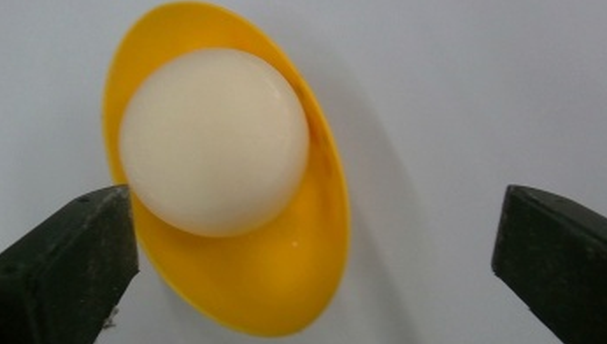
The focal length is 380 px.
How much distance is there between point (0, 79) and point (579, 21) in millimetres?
306

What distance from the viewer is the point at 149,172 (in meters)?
0.130

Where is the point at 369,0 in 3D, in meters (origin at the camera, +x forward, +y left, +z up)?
(0.203, -0.034, 0.090)

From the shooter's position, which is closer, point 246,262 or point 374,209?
point 246,262

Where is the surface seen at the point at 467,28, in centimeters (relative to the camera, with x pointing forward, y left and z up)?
(19.7, -8.2, 7.2)

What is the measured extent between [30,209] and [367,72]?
18.3 cm

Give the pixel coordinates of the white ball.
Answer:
(213,141)

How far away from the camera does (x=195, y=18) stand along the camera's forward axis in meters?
0.147

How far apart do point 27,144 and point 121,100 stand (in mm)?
92

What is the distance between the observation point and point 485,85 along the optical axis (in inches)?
7.45

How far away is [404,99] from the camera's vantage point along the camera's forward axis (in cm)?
18.9

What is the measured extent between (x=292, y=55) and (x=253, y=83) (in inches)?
2.70

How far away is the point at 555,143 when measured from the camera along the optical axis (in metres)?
0.181

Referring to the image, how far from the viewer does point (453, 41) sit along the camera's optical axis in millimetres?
196

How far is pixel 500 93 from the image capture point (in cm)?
18.8

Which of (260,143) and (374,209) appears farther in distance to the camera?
(374,209)

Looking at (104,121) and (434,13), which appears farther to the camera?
(434,13)

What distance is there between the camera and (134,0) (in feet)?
0.692
